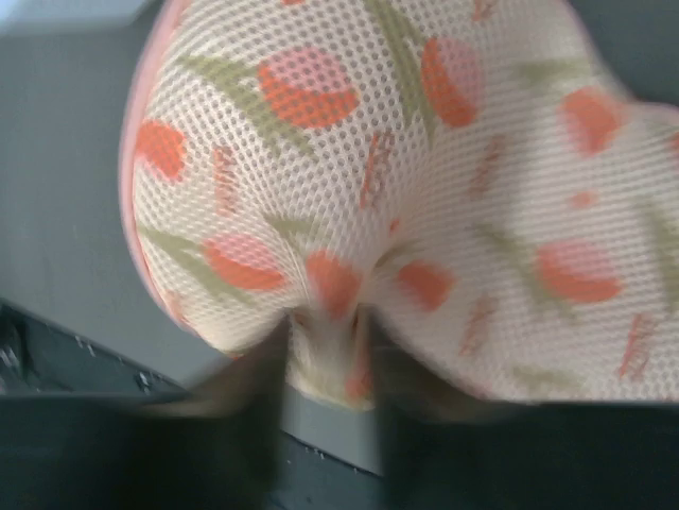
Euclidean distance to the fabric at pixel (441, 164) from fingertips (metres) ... 0.07
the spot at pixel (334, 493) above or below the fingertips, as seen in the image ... below
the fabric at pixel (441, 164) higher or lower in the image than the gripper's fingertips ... higher
